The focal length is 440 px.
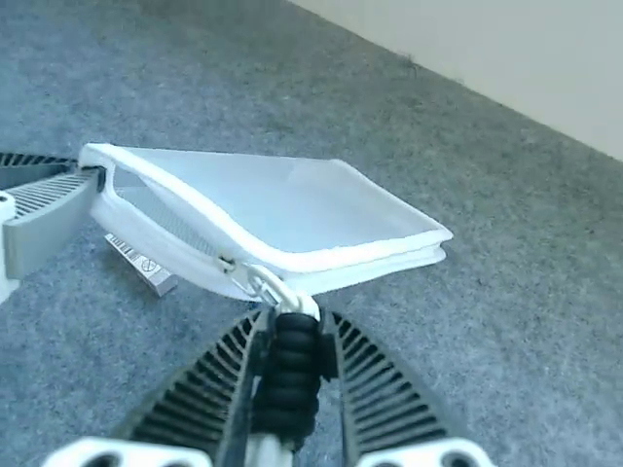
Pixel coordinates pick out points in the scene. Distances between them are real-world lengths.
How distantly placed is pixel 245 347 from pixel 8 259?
0.316ft

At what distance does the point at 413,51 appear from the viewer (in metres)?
0.491

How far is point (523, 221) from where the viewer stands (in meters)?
0.372

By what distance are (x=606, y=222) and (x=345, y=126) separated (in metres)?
0.246

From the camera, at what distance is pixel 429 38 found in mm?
473

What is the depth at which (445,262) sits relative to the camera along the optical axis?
0.339 meters

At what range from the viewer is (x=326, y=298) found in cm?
31.1

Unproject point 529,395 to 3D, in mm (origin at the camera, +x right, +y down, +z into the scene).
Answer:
(132, 104, 283)

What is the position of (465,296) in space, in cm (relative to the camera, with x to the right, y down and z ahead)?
(10.4, 4.6, 32.3)

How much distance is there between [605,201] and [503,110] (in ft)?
0.452

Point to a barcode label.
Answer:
(138, 260)

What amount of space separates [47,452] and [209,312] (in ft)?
0.382

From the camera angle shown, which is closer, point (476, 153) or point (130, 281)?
point (130, 281)

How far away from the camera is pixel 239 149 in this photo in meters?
0.390

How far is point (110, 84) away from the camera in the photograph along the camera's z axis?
427 millimetres

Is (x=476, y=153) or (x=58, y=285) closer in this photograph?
(x=58, y=285)

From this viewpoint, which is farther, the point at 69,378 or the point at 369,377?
the point at 69,378

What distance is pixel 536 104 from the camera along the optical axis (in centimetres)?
45.1

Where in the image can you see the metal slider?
(254, 282)
